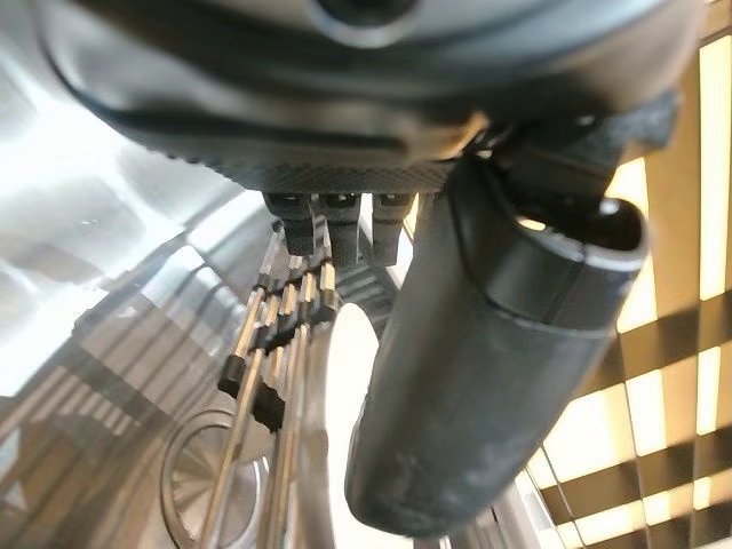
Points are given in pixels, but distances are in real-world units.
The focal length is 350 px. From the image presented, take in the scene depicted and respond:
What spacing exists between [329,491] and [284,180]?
92 millimetres

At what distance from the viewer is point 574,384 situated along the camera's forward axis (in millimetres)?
63

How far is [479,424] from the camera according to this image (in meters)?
0.06

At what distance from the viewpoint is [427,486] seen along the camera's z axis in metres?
0.07

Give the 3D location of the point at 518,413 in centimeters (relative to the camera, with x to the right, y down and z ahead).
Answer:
(2.4, 2.2, 6.2)

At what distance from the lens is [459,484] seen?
7.3 centimetres

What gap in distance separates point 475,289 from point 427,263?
0.01m

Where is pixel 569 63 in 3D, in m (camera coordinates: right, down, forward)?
(0.024, -0.029, 0.045)

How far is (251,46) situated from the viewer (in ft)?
0.15

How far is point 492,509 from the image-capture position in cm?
40.0

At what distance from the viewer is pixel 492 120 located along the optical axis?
0.173ft

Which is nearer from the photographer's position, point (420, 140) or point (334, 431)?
point (420, 140)

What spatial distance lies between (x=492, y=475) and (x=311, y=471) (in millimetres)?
60

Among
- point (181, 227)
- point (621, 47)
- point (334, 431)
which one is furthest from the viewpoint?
point (181, 227)

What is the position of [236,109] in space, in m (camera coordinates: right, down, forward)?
(-0.023, -0.028, 0.054)

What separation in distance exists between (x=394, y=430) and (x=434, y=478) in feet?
0.04

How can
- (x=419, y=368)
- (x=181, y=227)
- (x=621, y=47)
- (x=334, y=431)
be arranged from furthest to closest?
(x=181, y=227), (x=334, y=431), (x=419, y=368), (x=621, y=47)

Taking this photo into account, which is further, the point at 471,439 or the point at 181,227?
the point at 181,227

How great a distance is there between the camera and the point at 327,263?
181mm

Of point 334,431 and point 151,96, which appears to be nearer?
point 151,96

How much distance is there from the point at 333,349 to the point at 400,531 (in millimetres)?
90

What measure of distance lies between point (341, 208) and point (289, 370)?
0.07m

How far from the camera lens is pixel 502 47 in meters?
0.04
